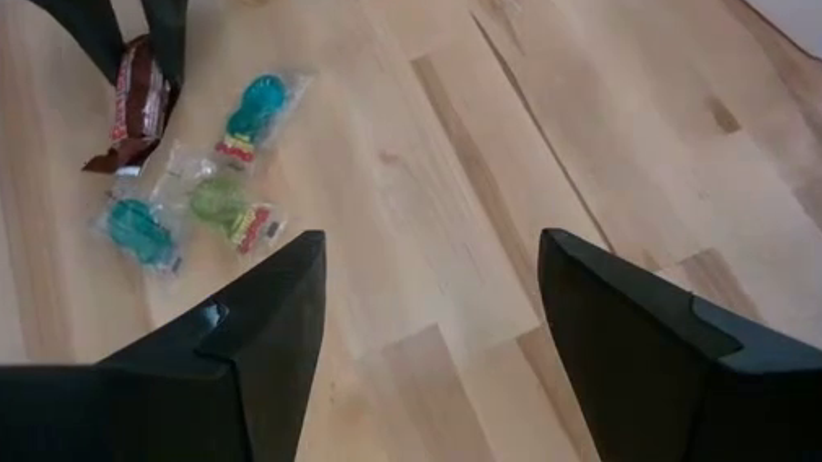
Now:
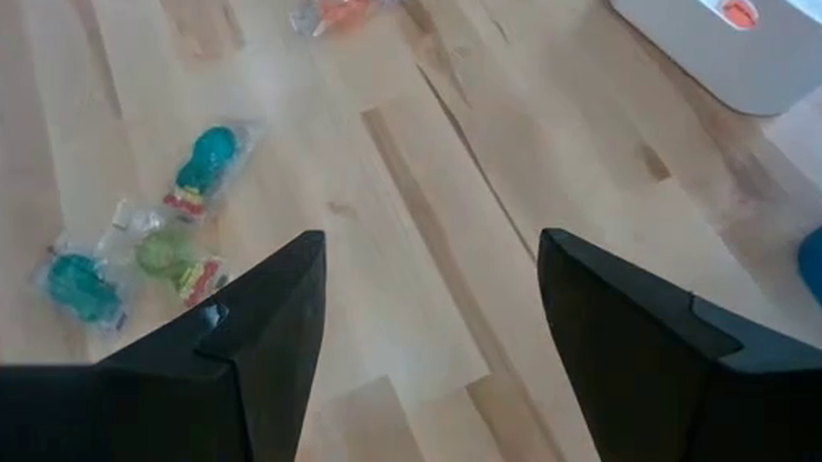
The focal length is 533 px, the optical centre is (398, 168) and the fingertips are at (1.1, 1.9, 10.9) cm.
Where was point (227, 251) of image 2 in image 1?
[278, 198]
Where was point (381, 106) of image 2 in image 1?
[431, 54]
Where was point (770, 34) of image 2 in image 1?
out of view
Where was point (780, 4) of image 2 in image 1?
out of view
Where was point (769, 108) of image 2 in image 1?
out of view
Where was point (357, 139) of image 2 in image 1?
[406, 87]
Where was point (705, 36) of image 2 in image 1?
out of view
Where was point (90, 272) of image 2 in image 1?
[146, 216]
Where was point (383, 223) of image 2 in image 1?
[433, 174]
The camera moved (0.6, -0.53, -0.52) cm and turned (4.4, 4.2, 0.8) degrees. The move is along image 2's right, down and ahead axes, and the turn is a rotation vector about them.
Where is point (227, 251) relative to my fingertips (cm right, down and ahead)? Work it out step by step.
In image 1: (278, 198)
Lens distortion: small
Corrected for the turn = (278, 198) rotated by (-4.4, -4.2, -0.8) degrees = (236, 242)
Parallax in x = 236 - 227 = 9 px, too small to triangulate
Depth: about 28.2 cm
Right of the camera = (x - centre x) * depth / focal length = (227 - 398) * 28.2 / 533 = -9.0 cm
Down from the camera = (y - centre y) * depth / focal length = (251 - 168) * 28.2 / 533 = 4.4 cm
Offset = (right, down, depth) - fingertips = (-9.0, 4.4, 28.2) - (1.1, 1.9, 10.9) = (-10.1, 2.5, 17.3) cm
Between the fingers? no
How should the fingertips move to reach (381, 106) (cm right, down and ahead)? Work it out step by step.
In image 1: (431, 54)
Lens distortion: small
Corrected for the turn = (431, 54) rotated by (-4.4, -4.2, -0.8) degrees = (390, 96)
Parallax in y = 96 - 106 = -10 px
Pixels from centre = 96 - 168 = -72 px
Depth = (focal length * move down - pixels from centre * move ahead) / parallax = (533 * (-0.53) - (-72) * (-0.52)) / (-10) = (-282.49 - 37.44) / (-10) = -319.93 / (-10) = 32.0 cm
Right of the camera = (x - centre x) * depth / focal length = (381 - 398) * 32.0 / 533 = -1.0 cm
Down from the camera = (y - centre y) * depth / focal length = (106 - 168) * 32.0 / 533 = -3.7 cm
Offset = (right, down, depth) - fingertips = (-1.0, -3.7, 32.0) - (1.1, 1.9, 10.9) = (-2.1, -5.6, 21.1) cm
Between the fingers? no
